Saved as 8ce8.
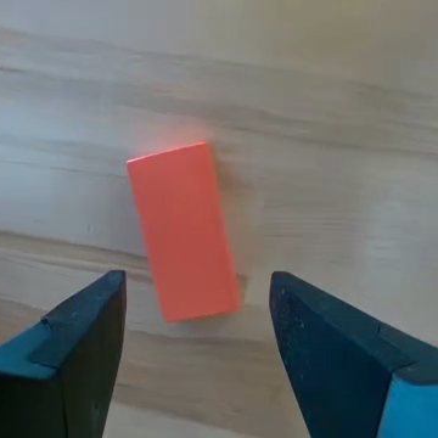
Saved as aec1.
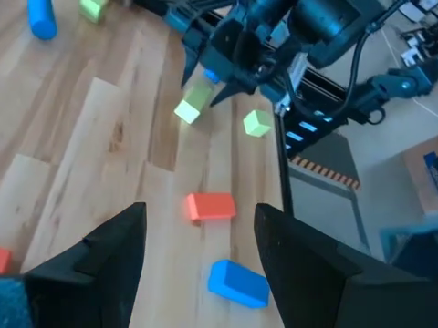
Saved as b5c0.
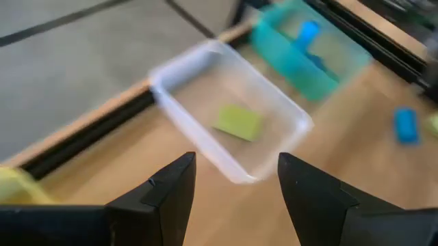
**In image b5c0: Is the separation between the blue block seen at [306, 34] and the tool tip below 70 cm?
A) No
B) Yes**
B) Yes

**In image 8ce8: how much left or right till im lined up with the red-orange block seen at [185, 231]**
0.5 cm to the left

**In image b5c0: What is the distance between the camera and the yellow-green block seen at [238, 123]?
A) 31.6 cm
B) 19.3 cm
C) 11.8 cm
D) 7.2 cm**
A) 31.6 cm

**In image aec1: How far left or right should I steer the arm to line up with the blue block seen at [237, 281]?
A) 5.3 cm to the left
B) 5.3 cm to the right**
B) 5.3 cm to the right

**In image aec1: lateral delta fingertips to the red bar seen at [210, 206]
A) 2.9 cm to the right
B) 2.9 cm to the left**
A) 2.9 cm to the right

